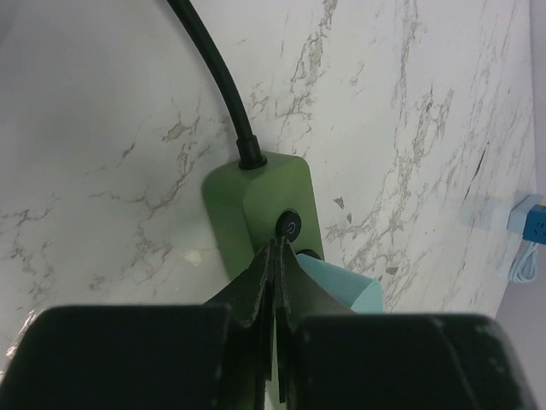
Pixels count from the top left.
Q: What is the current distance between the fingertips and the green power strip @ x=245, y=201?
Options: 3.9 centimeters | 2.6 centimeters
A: 2.6 centimeters
